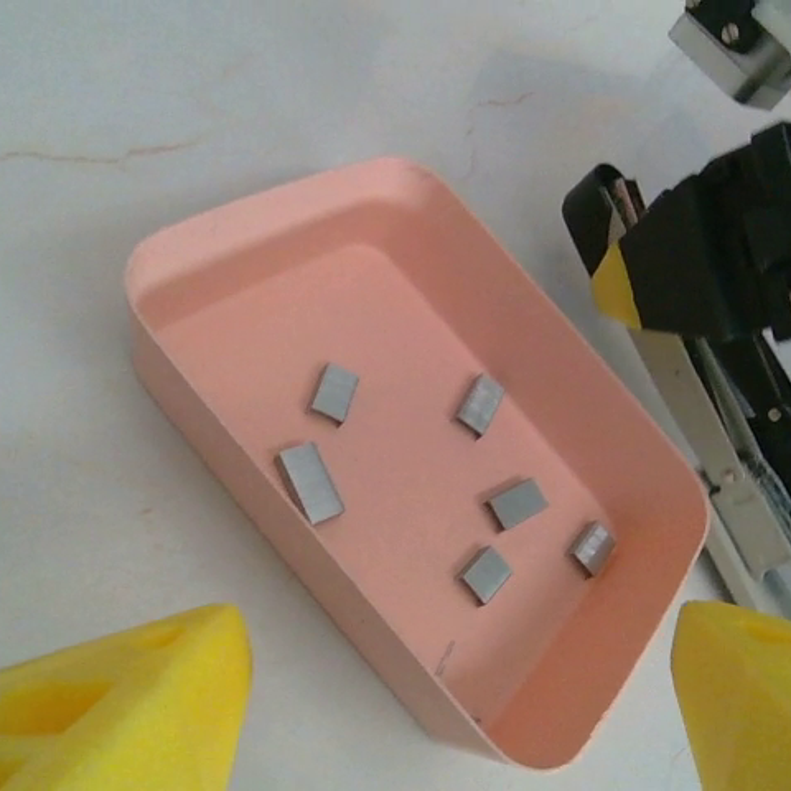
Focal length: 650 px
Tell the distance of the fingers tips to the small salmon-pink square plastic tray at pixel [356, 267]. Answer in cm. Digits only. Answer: 19.2
